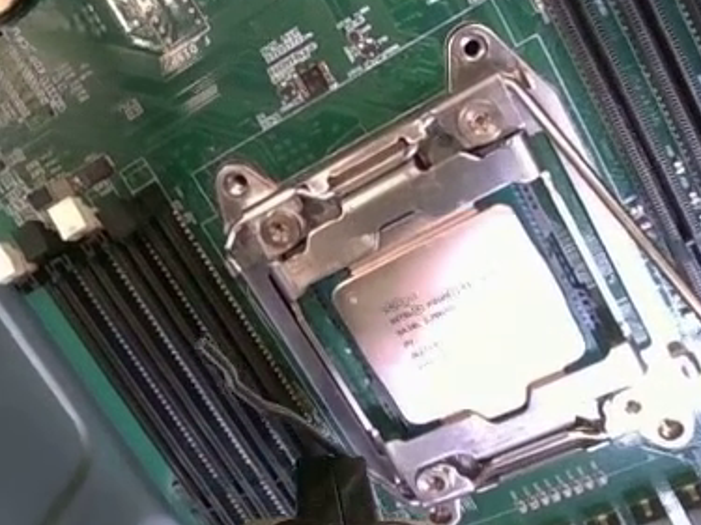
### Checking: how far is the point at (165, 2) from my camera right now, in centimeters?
About 15 cm from the camera.

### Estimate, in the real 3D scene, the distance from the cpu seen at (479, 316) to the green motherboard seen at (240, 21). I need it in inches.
It comes to 3 in.

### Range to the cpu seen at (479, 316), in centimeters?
Roughly 16 cm.

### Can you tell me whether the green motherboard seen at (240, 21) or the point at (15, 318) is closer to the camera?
I'd say the green motherboard seen at (240, 21).

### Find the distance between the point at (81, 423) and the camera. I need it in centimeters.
About 18 cm.

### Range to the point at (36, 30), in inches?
It's roughly 6 in from the lens.

